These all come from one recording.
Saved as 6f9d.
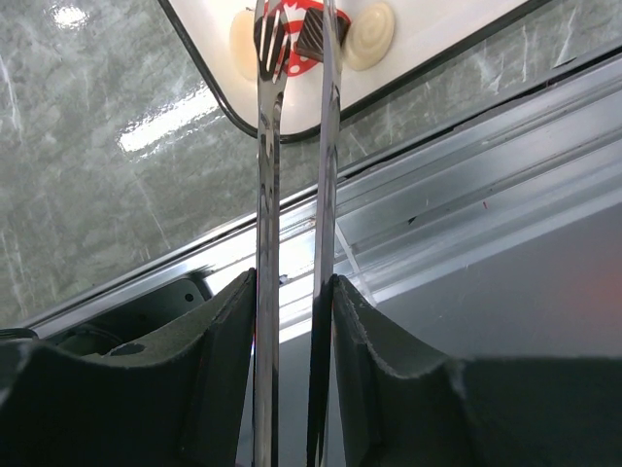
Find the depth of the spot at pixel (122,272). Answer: 28.1 centimetres
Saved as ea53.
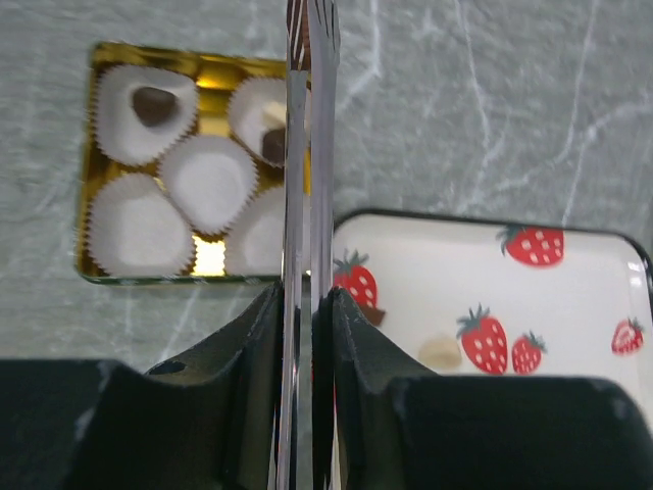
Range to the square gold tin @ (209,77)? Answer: 32.0 centimetres
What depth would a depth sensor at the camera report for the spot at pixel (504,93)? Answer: 42.9 centimetres
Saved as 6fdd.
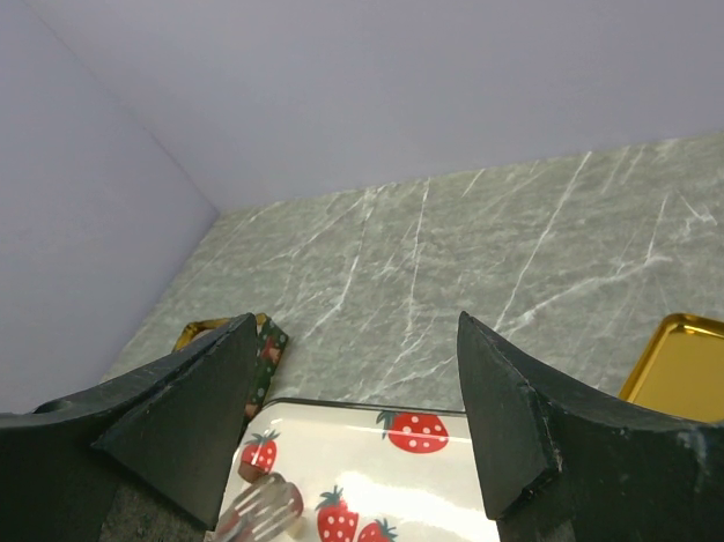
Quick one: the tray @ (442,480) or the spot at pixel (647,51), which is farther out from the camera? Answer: the spot at pixel (647,51)
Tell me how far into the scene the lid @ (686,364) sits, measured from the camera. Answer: 37.4 centimetres
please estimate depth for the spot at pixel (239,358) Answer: 12.8 centimetres
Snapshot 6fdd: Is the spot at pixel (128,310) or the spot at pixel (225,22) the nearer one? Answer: the spot at pixel (225,22)
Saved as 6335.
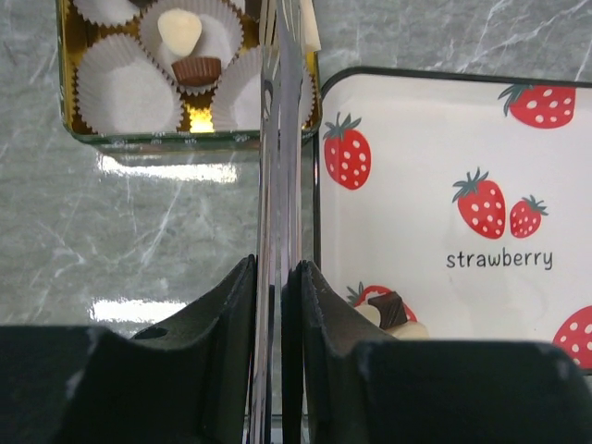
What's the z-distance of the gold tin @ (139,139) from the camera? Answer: 23.8 centimetres
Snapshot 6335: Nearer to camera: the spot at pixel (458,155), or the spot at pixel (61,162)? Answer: the spot at pixel (61,162)
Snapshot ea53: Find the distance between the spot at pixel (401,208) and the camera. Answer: 37.1 centimetres
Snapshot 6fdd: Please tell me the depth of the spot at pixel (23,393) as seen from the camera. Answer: 74.4 centimetres
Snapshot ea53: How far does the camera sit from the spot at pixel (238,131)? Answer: 32.6 centimetres
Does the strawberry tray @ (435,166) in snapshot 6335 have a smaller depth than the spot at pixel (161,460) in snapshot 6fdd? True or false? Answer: false
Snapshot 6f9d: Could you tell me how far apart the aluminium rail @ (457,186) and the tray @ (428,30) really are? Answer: 9.9 centimetres
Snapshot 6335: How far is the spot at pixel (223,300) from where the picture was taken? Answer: 9.8 centimetres
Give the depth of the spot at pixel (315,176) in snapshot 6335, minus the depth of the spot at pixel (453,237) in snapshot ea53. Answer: -8.6 centimetres
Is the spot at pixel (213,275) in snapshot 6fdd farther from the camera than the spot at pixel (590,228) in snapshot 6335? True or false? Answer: true
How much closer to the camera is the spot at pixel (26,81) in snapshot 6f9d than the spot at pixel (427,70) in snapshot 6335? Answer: 7.3 centimetres
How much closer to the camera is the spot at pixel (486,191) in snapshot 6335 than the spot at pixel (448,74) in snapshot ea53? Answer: 8.8 centimetres
